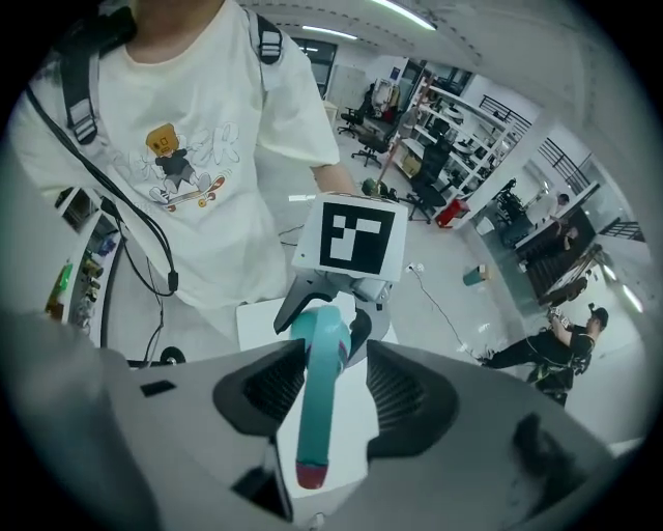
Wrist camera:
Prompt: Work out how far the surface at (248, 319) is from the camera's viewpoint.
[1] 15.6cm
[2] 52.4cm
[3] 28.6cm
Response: 2

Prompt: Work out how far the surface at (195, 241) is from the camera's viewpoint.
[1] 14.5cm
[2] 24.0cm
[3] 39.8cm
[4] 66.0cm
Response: 2

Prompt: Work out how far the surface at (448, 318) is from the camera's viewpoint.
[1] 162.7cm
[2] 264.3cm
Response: 1

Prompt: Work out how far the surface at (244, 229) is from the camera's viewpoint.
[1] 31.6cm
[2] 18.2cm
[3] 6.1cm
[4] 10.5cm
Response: 1

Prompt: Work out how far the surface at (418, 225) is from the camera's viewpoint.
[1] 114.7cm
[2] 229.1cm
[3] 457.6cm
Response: 2

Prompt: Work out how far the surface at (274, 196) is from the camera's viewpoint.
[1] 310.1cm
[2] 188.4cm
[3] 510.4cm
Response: 2

